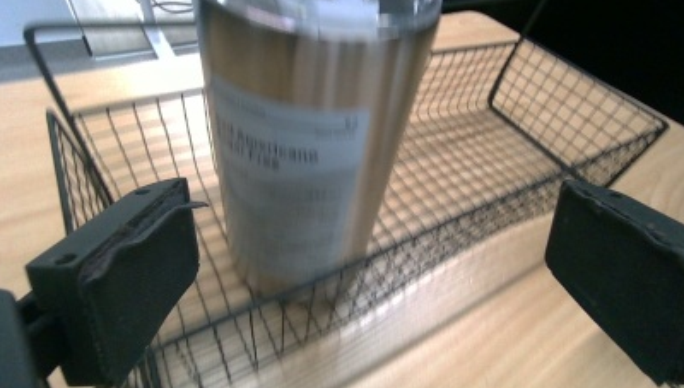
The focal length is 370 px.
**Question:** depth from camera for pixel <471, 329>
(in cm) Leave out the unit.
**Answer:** 22.2

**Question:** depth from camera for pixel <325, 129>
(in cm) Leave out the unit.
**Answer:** 12.5

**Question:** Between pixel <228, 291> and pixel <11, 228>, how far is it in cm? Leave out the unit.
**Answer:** 14.4

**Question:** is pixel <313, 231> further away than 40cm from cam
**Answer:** no

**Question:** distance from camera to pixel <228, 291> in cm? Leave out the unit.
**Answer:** 21.9

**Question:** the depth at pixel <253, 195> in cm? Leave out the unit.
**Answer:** 15.4

